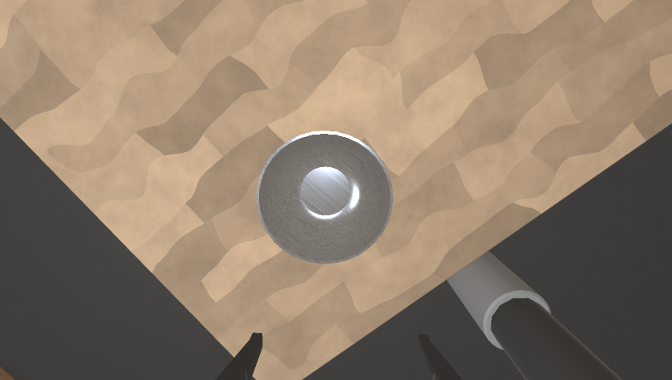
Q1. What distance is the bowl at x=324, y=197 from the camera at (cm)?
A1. 43.1

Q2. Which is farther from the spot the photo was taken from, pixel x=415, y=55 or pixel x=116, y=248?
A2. pixel x=116, y=248

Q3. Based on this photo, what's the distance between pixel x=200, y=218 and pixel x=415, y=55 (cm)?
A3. 33.1

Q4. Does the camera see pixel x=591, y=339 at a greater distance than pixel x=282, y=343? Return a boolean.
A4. true

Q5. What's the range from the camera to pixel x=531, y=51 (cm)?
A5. 40.1

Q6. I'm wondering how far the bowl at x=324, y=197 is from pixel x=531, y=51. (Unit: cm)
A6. 29.7

